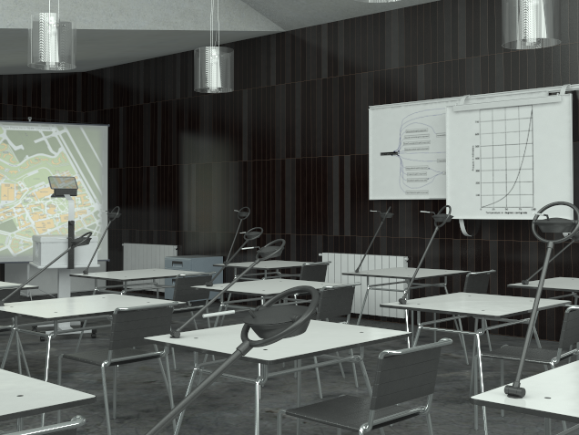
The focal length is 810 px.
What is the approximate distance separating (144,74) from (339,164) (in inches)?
144

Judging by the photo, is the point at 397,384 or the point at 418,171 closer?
the point at 397,384

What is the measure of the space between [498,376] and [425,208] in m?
2.64

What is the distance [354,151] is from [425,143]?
0.90 m

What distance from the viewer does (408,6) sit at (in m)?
8.33

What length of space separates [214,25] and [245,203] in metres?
2.29

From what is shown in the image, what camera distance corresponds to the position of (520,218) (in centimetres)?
729

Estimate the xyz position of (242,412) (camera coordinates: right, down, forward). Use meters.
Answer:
(-0.27, 1.13, 4.71)

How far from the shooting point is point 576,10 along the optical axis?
721 centimetres

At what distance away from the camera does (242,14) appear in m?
8.85

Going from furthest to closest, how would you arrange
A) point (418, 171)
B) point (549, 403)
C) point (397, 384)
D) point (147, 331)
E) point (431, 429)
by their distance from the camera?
point (418, 171) > point (147, 331) > point (431, 429) > point (397, 384) > point (549, 403)

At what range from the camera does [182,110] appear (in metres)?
10.5

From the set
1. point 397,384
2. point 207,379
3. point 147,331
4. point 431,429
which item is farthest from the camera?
point 147,331

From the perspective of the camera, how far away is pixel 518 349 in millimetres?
4515

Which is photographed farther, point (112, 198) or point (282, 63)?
point (112, 198)

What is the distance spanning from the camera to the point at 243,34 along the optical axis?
9.21 m

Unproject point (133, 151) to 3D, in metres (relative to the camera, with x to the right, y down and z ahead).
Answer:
(-2.19, -0.92, 11.21)

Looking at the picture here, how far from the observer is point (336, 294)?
520cm

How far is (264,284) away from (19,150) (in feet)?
18.7

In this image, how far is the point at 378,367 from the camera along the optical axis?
2.81 m

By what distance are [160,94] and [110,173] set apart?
4.97 ft

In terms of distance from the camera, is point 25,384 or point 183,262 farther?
point 183,262

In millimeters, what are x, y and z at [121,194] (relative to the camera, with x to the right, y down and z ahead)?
(-2394, -324, 11388)
